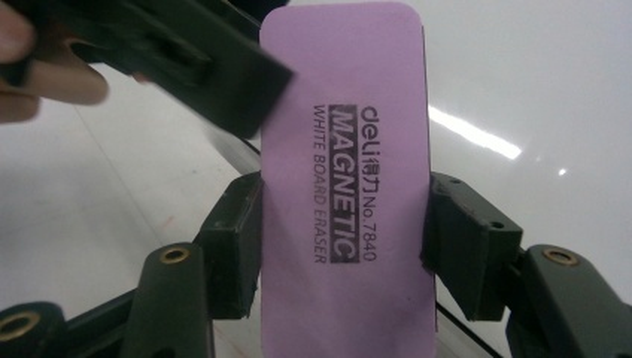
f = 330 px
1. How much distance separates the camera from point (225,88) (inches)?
3.1 inches
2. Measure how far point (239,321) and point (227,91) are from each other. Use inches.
5.3 inches
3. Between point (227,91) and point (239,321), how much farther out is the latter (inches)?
3.6 inches
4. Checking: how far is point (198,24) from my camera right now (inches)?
3.0 inches
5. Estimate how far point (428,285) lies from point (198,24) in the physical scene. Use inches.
3.4 inches
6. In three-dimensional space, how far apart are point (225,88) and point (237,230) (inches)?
1.4 inches
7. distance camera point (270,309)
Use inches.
3.4 inches
